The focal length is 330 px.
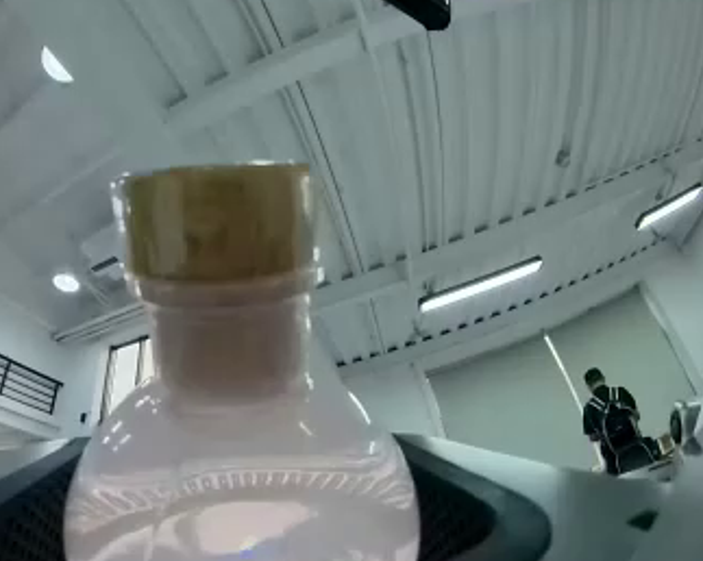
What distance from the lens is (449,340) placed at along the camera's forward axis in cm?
437.8

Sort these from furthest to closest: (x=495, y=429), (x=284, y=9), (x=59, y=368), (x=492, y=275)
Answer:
(x=59, y=368) → (x=495, y=429) → (x=492, y=275) → (x=284, y=9)

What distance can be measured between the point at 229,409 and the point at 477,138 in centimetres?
246.8

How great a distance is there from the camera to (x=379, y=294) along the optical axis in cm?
289.6

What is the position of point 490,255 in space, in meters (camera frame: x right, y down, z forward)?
(1.207, -0.211, 2.946)

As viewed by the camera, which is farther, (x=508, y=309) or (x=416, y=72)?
(x=508, y=309)

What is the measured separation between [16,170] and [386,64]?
19.318ft

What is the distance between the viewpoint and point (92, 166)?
4027 millimetres

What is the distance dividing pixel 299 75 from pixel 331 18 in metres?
0.336

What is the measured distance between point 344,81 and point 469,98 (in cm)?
80.0

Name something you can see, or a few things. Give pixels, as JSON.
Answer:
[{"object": "bottle", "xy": [240, 529]}]

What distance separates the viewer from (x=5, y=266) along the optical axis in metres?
3.982

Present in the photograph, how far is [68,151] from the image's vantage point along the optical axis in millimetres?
3682

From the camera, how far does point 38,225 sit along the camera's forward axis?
4180 millimetres

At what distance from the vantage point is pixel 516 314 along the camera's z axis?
14.573ft

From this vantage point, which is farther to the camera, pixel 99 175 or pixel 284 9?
pixel 99 175

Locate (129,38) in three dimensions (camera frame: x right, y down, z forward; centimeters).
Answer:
(-87.9, -110.2, 102.5)

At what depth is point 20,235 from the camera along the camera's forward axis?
13.535ft
